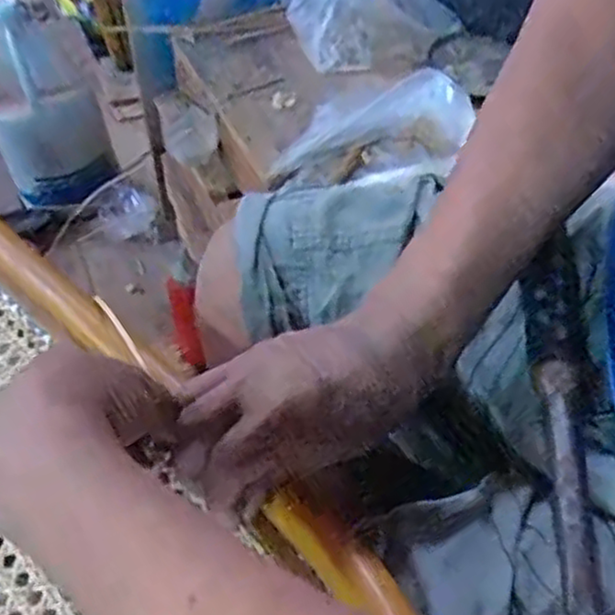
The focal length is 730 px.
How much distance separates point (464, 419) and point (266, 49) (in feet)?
1.893

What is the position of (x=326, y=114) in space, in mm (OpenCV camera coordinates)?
(16, -177, 708)

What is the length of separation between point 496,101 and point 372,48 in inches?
19.01

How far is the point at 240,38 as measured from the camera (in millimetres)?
854

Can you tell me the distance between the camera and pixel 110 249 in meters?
1.029

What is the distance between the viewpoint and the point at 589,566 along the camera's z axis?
0.948 feet

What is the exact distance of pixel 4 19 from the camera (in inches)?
37.39

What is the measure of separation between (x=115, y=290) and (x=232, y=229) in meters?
0.547

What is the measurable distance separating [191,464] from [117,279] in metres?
0.722

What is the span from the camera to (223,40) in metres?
0.846

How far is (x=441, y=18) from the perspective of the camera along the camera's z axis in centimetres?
86.6

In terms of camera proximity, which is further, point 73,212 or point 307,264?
point 73,212

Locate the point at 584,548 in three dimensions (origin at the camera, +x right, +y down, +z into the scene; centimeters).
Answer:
(11.4, 9.9, 29.6)

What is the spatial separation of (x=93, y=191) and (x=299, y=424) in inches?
33.68

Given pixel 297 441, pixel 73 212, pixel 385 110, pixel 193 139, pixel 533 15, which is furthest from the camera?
pixel 73 212

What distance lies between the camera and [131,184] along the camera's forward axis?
107.3 centimetres

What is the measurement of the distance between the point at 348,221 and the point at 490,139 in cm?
11.2

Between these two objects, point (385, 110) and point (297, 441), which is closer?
point (297, 441)

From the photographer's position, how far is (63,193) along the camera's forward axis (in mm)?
1064

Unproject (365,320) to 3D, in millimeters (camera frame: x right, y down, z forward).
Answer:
(27, 7, 352)

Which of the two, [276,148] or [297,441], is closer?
[297,441]

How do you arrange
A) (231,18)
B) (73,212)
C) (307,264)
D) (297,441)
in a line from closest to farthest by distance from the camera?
(297,441), (307,264), (231,18), (73,212)

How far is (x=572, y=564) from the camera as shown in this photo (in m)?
0.292
